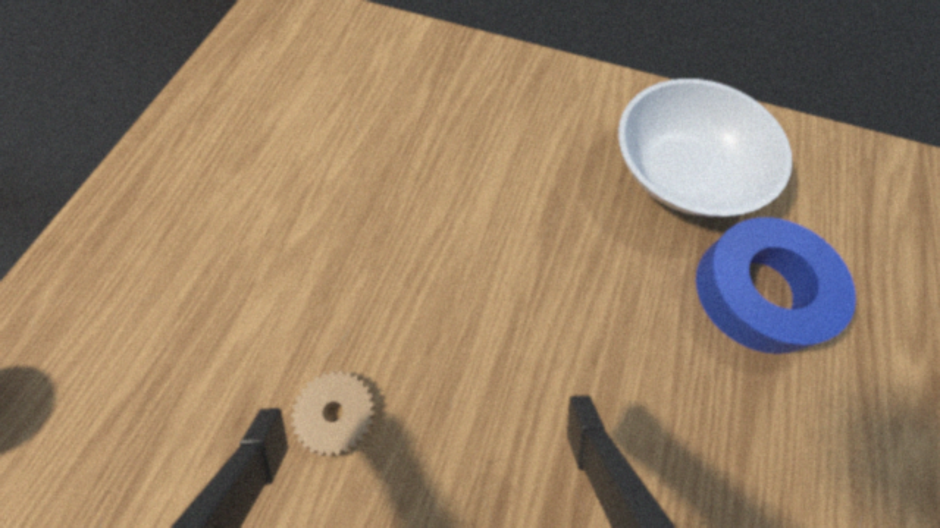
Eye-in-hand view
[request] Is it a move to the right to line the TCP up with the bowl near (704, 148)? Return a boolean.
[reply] True
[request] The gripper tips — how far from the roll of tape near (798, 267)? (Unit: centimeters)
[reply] 19.5
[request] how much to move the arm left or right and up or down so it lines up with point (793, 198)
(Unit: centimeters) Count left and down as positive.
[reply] -20.1, -5.8
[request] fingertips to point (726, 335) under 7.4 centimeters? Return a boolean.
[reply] False
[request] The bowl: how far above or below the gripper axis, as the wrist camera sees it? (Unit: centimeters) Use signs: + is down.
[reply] -8.4
